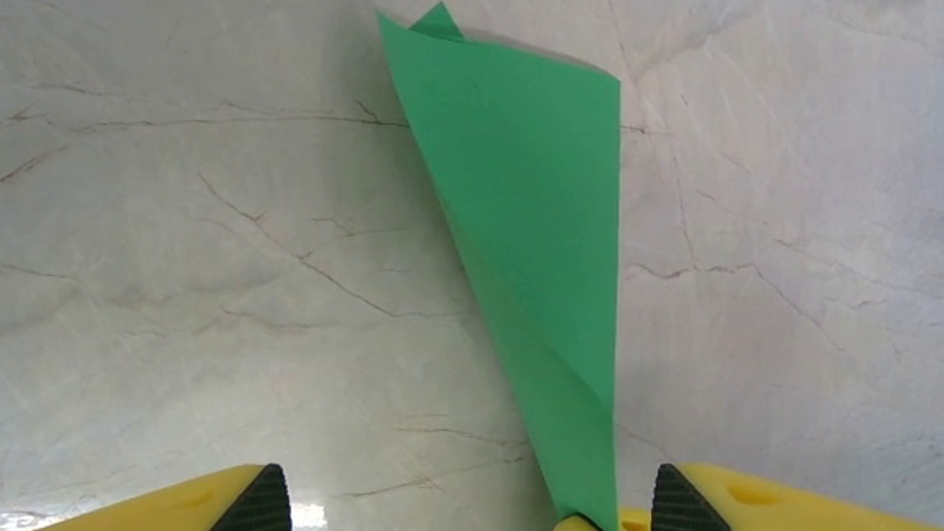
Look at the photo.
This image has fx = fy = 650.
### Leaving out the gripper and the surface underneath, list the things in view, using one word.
Paper

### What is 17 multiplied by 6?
17 multiplied by 6 is 102.

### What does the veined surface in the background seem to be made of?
Marble or marble-look tile

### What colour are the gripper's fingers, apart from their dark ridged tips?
Bright yellow

### How far apart are the jaw tips and the paper near <532, 219>?
roughly 0.101 m

